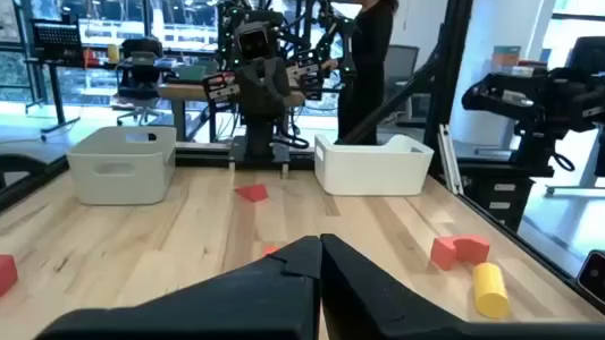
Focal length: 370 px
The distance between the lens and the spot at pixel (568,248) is 2.4 meters.
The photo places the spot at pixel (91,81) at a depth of 4.1 meters.
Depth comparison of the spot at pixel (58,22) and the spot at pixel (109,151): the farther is the spot at pixel (58,22).
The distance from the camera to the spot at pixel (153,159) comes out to 0.5 meters.
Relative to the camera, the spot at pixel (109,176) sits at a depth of 0.5 meters.
